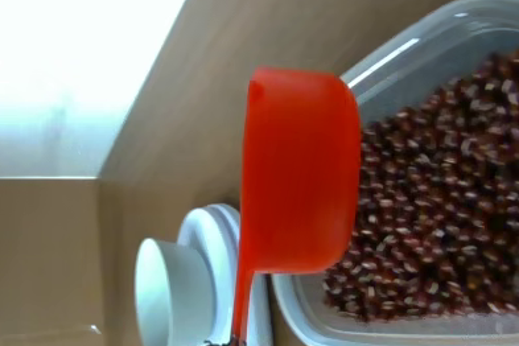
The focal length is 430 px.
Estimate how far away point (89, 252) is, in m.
1.174
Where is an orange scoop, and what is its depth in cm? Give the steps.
Position in the image: (304, 126)
Edge pixels: (241, 202), (356, 209)
Apparent size = sqrt((356 - 241)**2 + (209 - 202)**2) = 115 px
Actual size ~ 2.8 cm
Depth = focal length * actual size / apparent size = 430 * 2.8 / 115 = 10.5 cm
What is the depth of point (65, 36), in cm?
61.5
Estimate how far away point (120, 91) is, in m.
0.779
